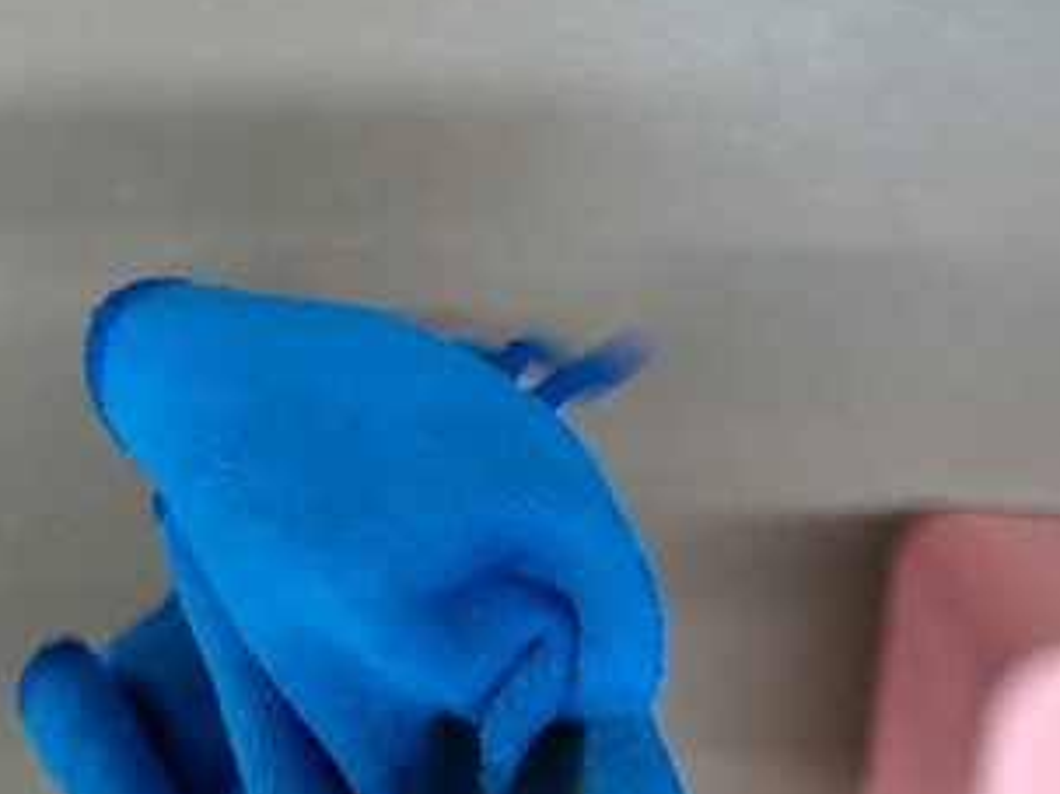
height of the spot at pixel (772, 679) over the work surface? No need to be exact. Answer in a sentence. Measured up from the work surface, the spot at pixel (772, 679) is at 0 mm.
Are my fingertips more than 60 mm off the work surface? Yes
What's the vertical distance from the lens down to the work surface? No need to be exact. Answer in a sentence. The lens's height over the work surface is 286 mm.
